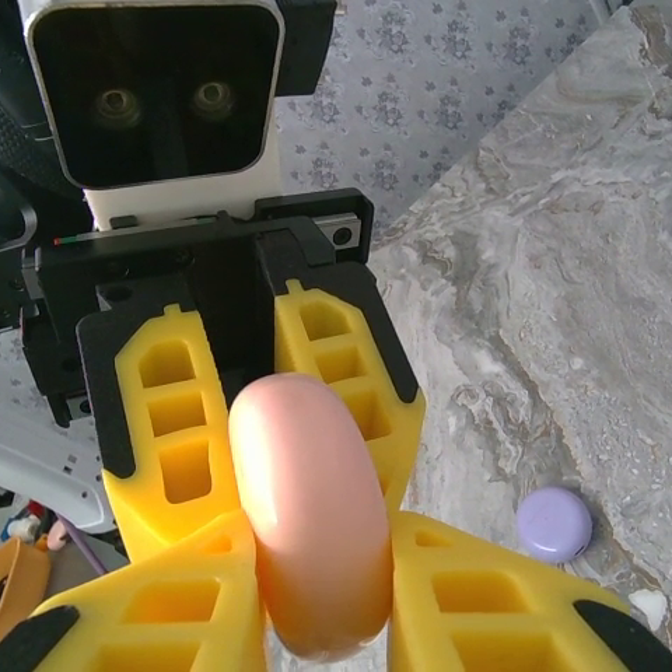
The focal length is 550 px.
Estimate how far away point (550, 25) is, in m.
0.682
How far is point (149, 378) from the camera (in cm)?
11.2
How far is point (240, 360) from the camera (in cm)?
15.7
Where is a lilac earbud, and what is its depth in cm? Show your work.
Position in the image: (555, 521)
Endpoints: (517, 525), (591, 525)
Apparent size = 591 − 517 = 74 px
Actual size ≈ 4.6 cm
Depth = focal length × actual size ÷ apparent size = 550 × 4.6 ÷ 74 = 34.2 cm
